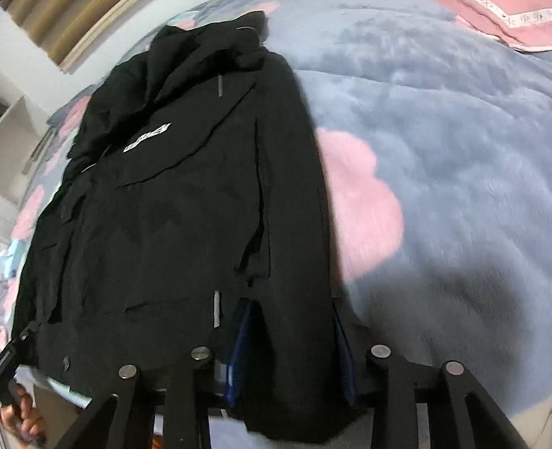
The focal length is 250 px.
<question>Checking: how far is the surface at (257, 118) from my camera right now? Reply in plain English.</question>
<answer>The surface at (257, 118) sits about 17.9 centimetres away.</answer>
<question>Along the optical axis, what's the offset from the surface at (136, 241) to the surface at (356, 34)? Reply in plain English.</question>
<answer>I'd say 4.4 centimetres.</answer>
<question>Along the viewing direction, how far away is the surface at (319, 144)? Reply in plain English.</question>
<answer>Approximately 15.2 centimetres.</answer>
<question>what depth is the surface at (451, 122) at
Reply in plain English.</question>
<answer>Around 12.9 centimetres.</answer>
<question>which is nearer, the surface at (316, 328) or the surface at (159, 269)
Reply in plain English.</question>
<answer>I'd say the surface at (316, 328).</answer>
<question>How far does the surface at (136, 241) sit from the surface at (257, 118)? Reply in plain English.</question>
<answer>Around 13.5 centimetres, point to point.</answer>
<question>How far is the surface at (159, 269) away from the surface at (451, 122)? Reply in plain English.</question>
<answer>Close to 22.2 centimetres.</answer>
